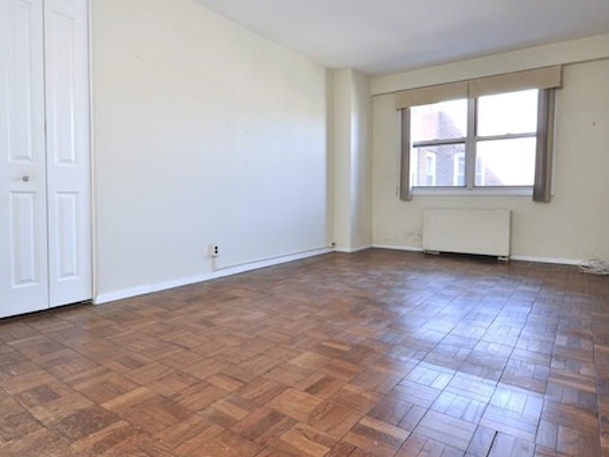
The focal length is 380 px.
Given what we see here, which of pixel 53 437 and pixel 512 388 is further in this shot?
pixel 512 388

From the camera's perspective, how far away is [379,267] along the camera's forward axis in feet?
13.8

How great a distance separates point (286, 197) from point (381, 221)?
183cm

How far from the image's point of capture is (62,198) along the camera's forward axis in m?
2.68

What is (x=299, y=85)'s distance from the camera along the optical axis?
15.2 ft

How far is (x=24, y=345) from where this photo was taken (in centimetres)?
212

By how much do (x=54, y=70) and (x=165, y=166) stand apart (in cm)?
99

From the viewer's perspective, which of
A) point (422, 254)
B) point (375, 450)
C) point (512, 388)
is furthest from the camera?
point (422, 254)

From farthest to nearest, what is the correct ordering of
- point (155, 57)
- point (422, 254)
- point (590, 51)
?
point (422, 254), point (590, 51), point (155, 57)

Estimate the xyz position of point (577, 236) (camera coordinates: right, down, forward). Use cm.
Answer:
(310, 8, 422)

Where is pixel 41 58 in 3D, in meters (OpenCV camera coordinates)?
(-1.70, -1.11, 2.49)

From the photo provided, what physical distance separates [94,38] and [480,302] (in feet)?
11.2

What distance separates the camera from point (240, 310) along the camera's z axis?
2713 mm

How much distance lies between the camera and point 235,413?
1.46 metres

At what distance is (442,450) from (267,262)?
10.7 feet

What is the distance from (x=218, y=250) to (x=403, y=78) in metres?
3.55

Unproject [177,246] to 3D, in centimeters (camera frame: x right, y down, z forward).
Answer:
(-110, 14, 339)

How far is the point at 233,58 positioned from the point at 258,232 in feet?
5.91

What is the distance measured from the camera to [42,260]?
103 inches

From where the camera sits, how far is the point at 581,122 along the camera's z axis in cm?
410

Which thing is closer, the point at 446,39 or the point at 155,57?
the point at 155,57

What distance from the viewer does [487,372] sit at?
5.71 feet

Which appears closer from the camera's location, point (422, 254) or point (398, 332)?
point (398, 332)
